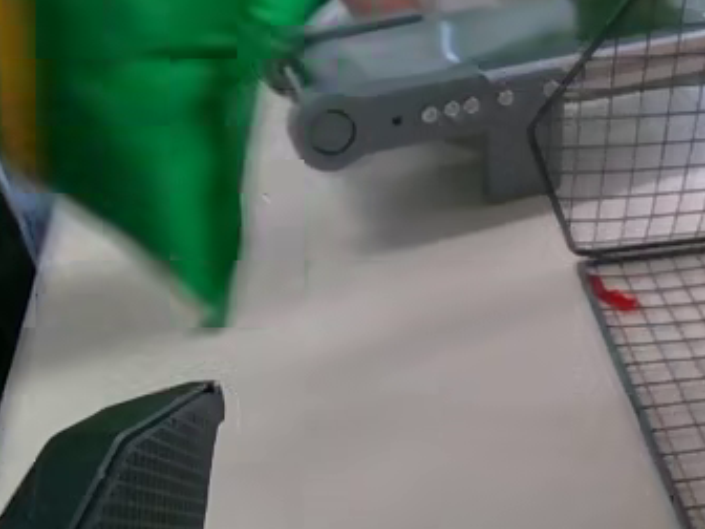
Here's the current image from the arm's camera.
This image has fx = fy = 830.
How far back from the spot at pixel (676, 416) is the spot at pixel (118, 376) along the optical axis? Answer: 73 mm, approximately.
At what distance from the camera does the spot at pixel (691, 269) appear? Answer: 371 mm, roughly.
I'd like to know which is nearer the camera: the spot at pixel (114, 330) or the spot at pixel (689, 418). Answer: The spot at pixel (689, 418) is closer to the camera.
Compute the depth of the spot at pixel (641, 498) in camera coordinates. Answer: 267 mm from the camera.
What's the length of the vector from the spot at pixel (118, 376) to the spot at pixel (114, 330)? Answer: Roughly 37 mm.
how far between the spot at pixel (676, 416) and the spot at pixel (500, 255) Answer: 131 mm
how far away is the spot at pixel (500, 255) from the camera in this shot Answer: Looks like 402 mm.
